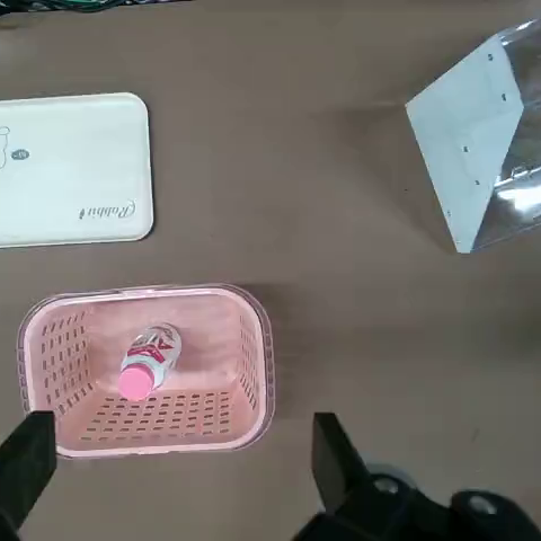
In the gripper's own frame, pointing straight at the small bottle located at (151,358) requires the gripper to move down.
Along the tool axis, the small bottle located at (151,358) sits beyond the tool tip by 34 cm.
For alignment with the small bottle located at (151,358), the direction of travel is left.
